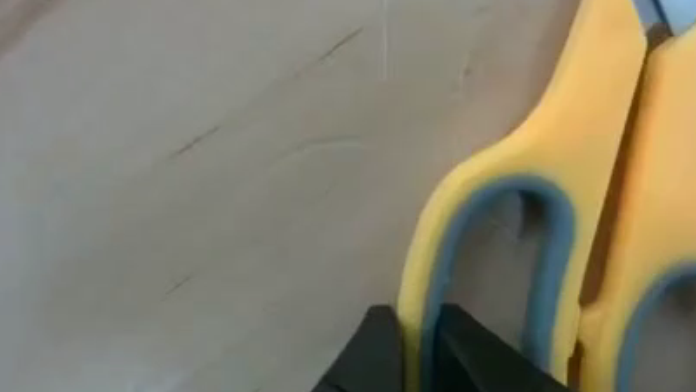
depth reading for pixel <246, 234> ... 96mm.
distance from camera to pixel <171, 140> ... 93mm.
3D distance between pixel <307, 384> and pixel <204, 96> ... 53mm.
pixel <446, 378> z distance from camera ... 83mm.
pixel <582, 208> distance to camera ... 90mm.
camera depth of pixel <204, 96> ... 92mm.
